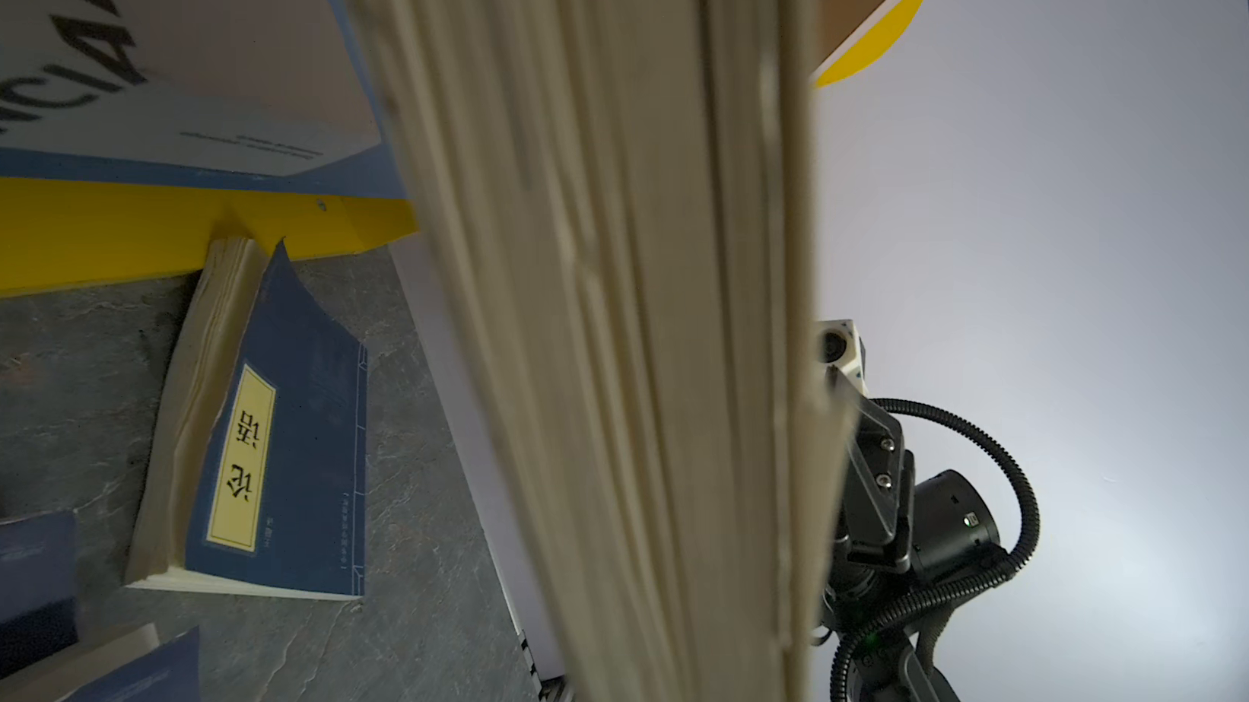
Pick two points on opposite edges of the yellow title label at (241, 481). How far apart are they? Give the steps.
Physical size ≈ 9.1 cm
Edges: (230, 546), (261, 378)
Size in the image = √((261 − 230)² + (546 − 378)²) = 171 px
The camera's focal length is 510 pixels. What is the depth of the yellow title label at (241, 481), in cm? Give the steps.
Depth = focal length × physical size ÷ size in the image = 510 × 9.1 ÷ 171 = 27.1 cm
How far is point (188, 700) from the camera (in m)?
0.203
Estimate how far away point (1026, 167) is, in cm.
55.9
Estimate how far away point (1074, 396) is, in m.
0.588
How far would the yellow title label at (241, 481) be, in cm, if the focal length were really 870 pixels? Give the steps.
Depth = focal length × physical size ÷ size in the image = 870 × 9.1 ÷ 171 = 46.3 cm
